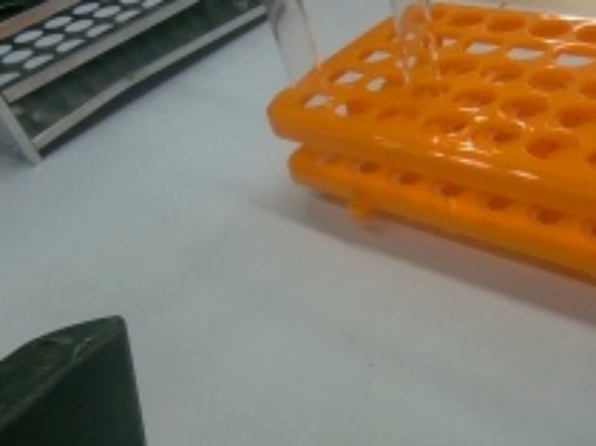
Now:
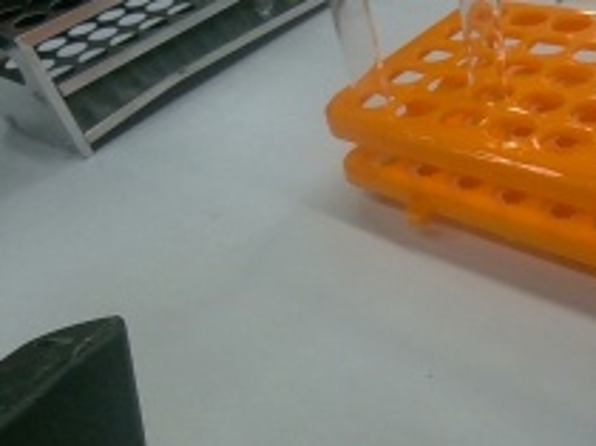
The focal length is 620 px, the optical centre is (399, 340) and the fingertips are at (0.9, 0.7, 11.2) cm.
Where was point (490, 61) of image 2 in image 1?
[426, 60]
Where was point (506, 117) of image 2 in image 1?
[443, 114]
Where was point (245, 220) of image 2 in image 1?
[192, 220]
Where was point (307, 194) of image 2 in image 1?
[254, 194]
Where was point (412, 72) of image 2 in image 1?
[354, 72]
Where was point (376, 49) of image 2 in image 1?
[314, 52]
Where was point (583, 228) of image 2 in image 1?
[518, 219]
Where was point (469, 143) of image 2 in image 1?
[408, 139]
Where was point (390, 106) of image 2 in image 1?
[329, 105]
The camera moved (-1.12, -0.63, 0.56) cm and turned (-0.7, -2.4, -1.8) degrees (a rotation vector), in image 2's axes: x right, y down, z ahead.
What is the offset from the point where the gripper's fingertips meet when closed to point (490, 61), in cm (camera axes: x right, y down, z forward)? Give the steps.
In image 1: (426, 60)
Lens distortion: small
With the camera's turn undone = (426, 60) rotated by (0.7, 2.4, 1.8) degrees = (461, 51)
Shift in x = 461 − 490 = -29 px
Pixels from centre = 461 − 399 = 62 px
Depth = (focal length × move right − pixels from centre × move ahead) / shift = (620 × (-1.12) − 62 × 0.56) / (-29) = (-694.4 − 34.72) / (-29) = -729.12 / (-29) = 25.1 cm
Right of the camera = (x − centre x) × depth / focal length = (490 − 399) × 25.1 / 620 = 3.7 cm
Down from the camera = (y − centre y) × depth / focal length = (61 − 340) × 25.1 / 620 = -11.3 cm
Offset = (right, down, depth) − fingertips = (3.7, -11.3, 25.1) − (0.9, 0.7, 11.2) = (2.8, -12.0, 13.9) cm
Between the fingers? no
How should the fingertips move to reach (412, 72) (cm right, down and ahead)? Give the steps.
In image 1: (354, 72)
Lens distortion: small
With the camera's turn undone = (354, 72) rotated by (0.7, 2.4, 1.8) degrees = (388, 63)
Shift in x = 388 − 412 = -24 px
Pixels from centre = 388 − 399 = -11 px
Depth = (focal length × move right − pixels from centre × move ahead) / shift = (620 × (-1.12) − (-11) × 0.56) / (-24) = (-694.4 − (-6.16)) / (-24) = -688.24 / (-24) = 28.7 cm
Right of the camera = (x − centre x) × depth / focal length = (412 − 399) × 28.7 / 620 = 0.6 cm
Down from the camera = (y − centre y) × depth / focal length = (72 − 340) × 28.7 / 620 = -12.4 cm
Offset = (right, down, depth) − fingertips = (0.6, -12.4, 28.7) − (0.9, 0.7, 11.2) = (-0.3, -13.1, 17.5) cm
Between the fingers? no
